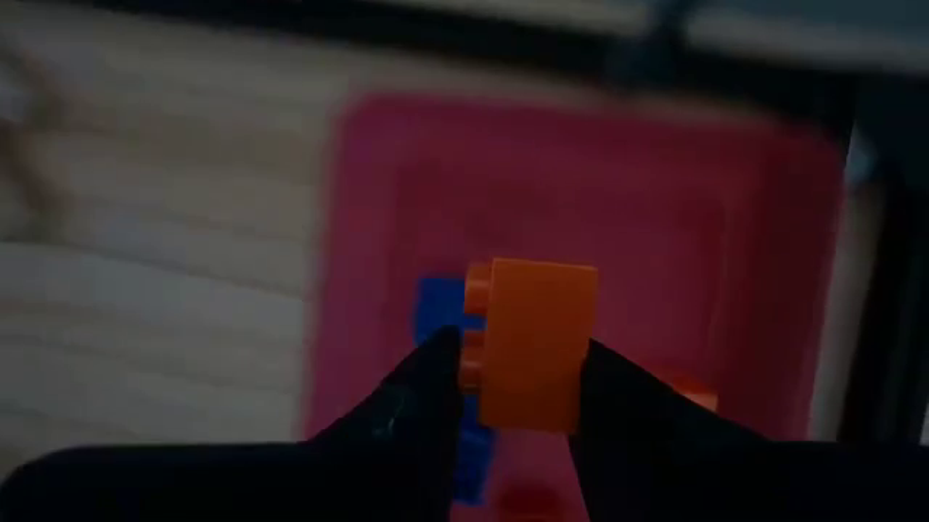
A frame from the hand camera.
### What's the grasp width for the small orange studded brick?
2.0 centimeters

### The small orange studded brick: how long?
3.1 centimeters

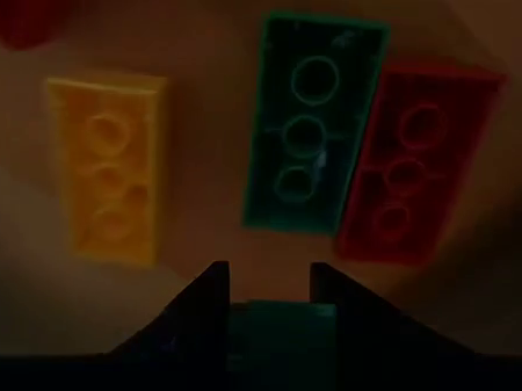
### What's the grasp width for the yellow brick at (107,165)?
3.3 centimeters

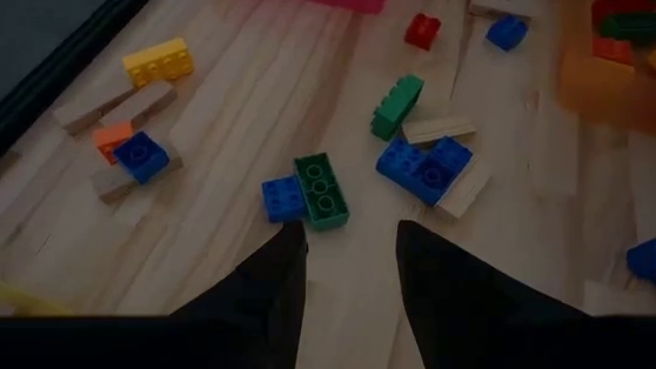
### What's the grasp width for the green brick?
3.1 centimeters

